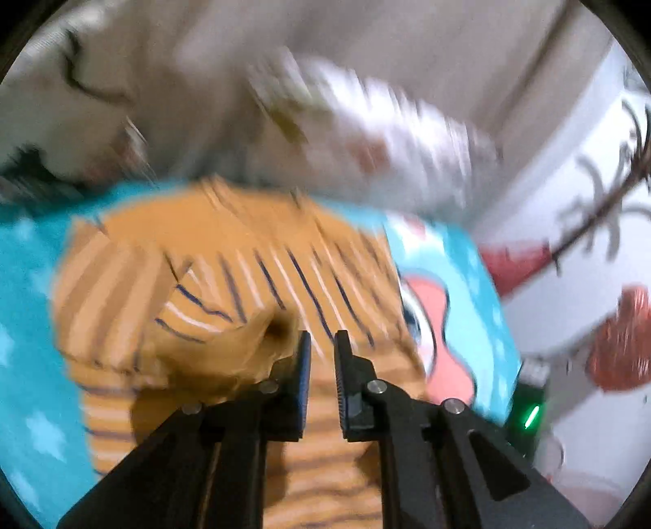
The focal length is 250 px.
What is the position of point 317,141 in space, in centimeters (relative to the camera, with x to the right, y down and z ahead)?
(-0.7, -17.2, 29.9)

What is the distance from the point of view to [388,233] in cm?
45.2

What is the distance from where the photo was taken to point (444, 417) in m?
0.061

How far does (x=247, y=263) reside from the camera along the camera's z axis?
282 millimetres

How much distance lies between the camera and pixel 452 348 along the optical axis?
36.5 centimetres

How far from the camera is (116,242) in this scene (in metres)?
0.208

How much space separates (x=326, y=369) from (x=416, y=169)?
0.339 m

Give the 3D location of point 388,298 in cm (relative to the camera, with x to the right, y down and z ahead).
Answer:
(9.4, 3.7, 34.8)

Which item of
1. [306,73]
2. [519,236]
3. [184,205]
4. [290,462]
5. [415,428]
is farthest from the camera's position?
[519,236]

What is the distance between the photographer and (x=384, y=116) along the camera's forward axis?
293 millimetres

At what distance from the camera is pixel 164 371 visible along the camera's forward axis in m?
0.177

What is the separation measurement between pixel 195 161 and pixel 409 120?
13.21 inches

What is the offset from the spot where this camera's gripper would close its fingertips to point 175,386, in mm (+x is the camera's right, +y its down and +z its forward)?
(-130, 66, 46)

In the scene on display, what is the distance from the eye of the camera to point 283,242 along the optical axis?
324 millimetres

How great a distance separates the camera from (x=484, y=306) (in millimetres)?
481

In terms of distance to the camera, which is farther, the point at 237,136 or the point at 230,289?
the point at 237,136

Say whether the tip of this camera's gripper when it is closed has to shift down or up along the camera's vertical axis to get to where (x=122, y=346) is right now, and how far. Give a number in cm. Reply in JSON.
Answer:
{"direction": "down", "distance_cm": 3.4}

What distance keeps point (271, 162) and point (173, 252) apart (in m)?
0.185

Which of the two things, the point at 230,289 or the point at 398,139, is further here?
the point at 398,139

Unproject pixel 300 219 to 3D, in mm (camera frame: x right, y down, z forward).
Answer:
(-33, -76, 356)

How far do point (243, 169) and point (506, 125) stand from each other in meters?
0.534

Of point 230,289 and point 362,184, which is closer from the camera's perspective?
point 230,289

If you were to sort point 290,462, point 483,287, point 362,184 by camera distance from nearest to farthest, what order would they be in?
1. point 290,462
2. point 362,184
3. point 483,287

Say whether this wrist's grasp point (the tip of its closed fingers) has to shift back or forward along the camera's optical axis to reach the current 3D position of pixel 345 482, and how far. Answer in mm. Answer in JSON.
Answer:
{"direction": "forward", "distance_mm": 51}

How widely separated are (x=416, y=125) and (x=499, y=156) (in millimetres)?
246

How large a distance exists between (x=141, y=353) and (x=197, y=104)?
301mm

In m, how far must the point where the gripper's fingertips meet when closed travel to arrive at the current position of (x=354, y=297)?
0.199
